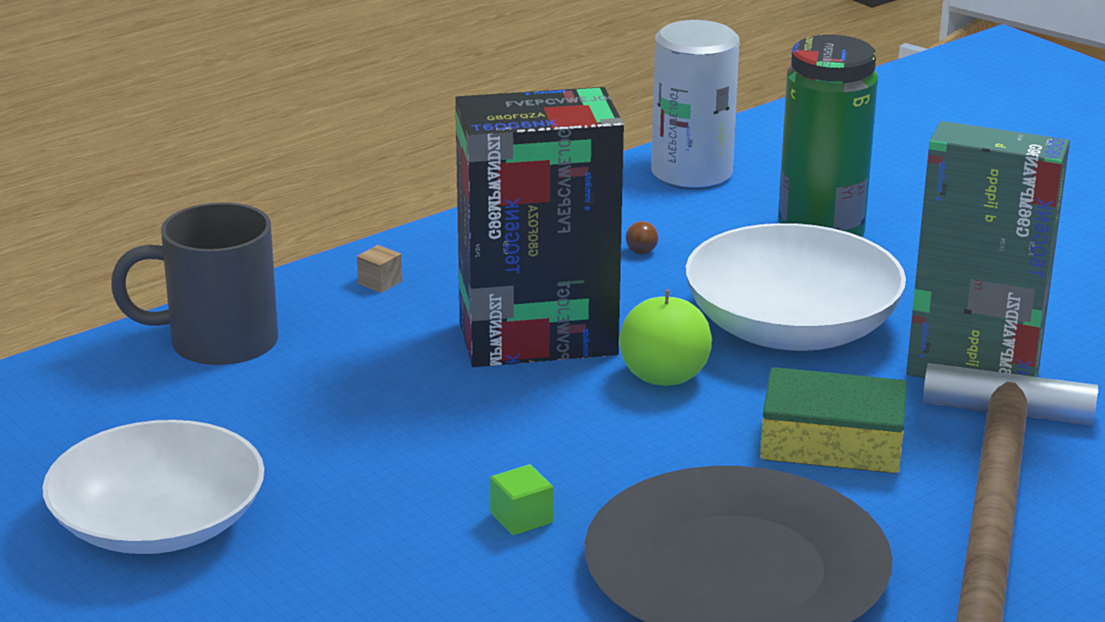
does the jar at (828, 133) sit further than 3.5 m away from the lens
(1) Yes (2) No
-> (2)
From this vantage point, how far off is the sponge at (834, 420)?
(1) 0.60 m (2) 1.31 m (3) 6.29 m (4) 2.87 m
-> (2)
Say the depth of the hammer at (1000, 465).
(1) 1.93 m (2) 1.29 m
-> (2)
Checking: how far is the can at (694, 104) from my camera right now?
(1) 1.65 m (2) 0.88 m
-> (1)
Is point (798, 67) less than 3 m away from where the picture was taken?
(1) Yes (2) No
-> (1)
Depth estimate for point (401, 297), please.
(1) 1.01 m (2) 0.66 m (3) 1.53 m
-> (3)
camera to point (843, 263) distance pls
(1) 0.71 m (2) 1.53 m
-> (2)
